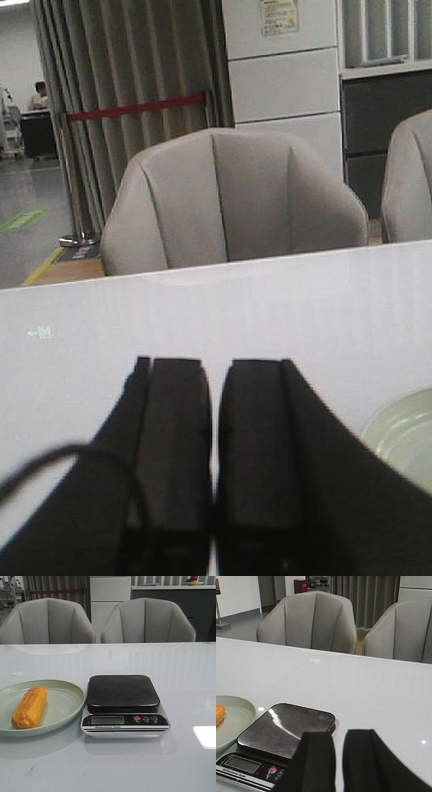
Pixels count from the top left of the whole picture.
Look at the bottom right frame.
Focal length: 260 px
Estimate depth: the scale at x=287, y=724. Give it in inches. 18.9 inches
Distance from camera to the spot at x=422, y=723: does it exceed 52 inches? no
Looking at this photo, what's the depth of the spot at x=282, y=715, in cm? 50.8 centimetres
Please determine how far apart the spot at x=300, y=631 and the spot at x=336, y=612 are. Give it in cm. 20.7 centimetres
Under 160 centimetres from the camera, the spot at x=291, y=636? yes
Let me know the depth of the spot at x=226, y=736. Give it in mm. 503 millimetres
